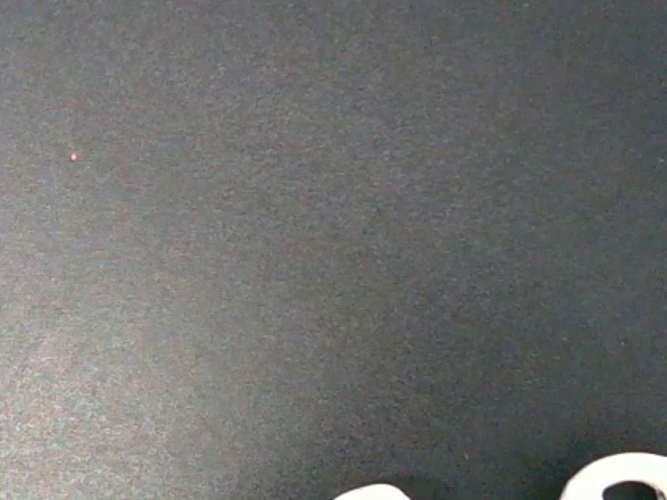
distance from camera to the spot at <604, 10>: 133 mm.
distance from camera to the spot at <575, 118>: 132 mm.
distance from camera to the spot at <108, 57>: 134 mm.
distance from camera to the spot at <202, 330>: 129 mm.
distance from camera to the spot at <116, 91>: 134 mm.
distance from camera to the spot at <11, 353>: 130 mm.
